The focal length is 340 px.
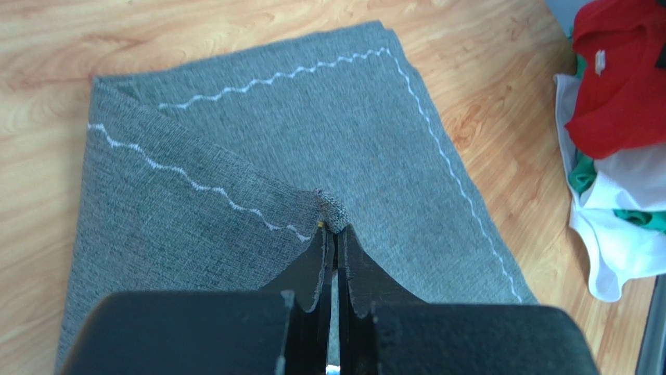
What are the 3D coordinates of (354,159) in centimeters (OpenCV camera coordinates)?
(1.4, -2.6, 28.6)

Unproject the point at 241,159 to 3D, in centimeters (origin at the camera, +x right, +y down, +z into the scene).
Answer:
(-6.2, -2.0, 21.7)

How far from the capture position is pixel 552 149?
0.46m

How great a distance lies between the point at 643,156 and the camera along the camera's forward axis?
1.376ft

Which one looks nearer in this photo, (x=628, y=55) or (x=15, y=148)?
(x=15, y=148)

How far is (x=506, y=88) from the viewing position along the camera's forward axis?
1.446ft

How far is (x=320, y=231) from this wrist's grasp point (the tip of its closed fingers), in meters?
0.02

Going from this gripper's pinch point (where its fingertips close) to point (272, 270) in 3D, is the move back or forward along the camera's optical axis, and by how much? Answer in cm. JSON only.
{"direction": "forward", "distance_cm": 4.5}

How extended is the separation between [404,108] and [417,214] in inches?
4.12

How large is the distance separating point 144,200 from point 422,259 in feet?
0.71

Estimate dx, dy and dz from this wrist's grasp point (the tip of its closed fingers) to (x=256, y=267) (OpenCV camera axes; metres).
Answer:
(-0.047, 0.026, 0.047)

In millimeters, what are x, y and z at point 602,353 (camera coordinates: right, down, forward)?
(308, 190, 389)

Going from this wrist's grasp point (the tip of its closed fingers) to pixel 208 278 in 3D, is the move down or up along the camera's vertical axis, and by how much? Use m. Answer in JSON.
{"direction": "down", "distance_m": 0.031}

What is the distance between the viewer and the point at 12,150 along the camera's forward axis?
0.18 m

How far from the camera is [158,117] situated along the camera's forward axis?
20.5 centimetres

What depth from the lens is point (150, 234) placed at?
18.9 cm

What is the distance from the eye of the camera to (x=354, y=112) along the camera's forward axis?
0.30 metres

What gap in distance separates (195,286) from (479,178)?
30.0 cm

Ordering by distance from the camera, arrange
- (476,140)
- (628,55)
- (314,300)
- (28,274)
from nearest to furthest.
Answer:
(314,300) → (28,274) → (476,140) → (628,55)

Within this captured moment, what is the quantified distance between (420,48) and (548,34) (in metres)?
0.33

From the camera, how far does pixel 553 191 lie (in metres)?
0.43

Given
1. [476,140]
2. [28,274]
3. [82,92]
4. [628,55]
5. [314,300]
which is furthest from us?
[628,55]

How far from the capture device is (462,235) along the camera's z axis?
1.060ft

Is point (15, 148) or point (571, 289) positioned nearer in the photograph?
point (15, 148)

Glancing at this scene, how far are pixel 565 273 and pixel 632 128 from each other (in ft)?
0.62

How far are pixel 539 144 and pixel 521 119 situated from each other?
0.04 meters

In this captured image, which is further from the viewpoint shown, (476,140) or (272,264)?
(476,140)
